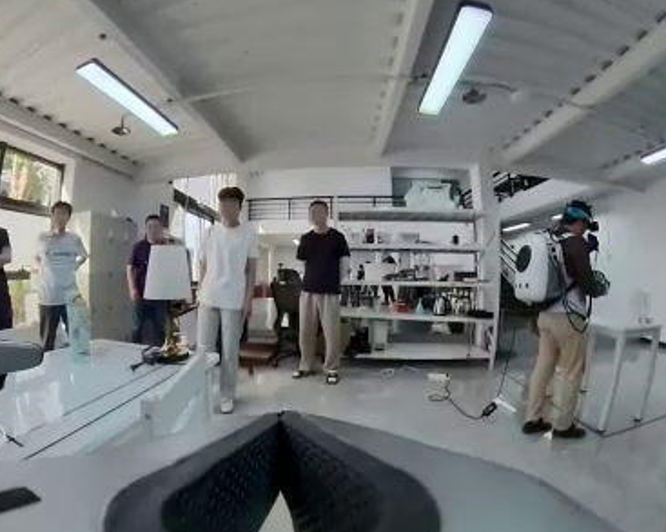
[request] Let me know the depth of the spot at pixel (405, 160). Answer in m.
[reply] Roughly 3.78 m
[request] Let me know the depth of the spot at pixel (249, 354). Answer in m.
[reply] Roughly 3.14 m
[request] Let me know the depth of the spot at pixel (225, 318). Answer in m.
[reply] Roughly 1.92 m
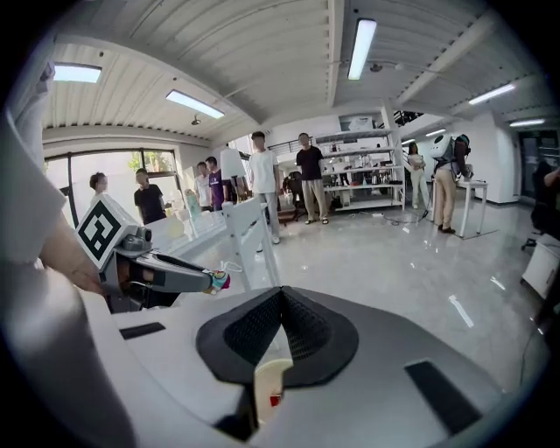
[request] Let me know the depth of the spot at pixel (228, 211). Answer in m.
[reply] Roughly 0.37 m
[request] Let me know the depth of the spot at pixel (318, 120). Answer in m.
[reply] Roughly 6.71 m
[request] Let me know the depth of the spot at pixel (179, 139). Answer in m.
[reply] Roughly 2.69 m
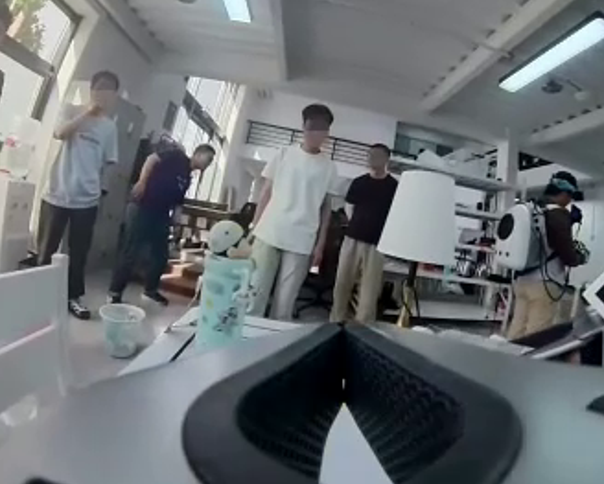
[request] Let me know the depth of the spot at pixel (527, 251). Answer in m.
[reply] Roughly 1.49 m
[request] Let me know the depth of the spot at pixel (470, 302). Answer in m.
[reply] Roughly 3.56 m
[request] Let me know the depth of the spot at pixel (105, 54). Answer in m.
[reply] Roughly 2.46 m
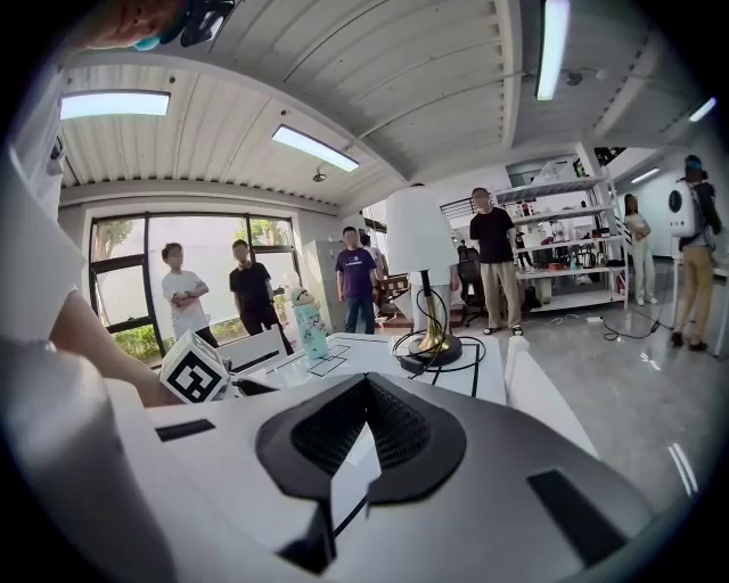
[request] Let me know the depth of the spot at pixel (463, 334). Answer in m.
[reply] Roughly 2.19 m
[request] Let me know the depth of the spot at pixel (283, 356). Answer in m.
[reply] Roughly 0.75 m
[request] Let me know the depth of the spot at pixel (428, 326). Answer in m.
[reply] Roughly 0.39 m
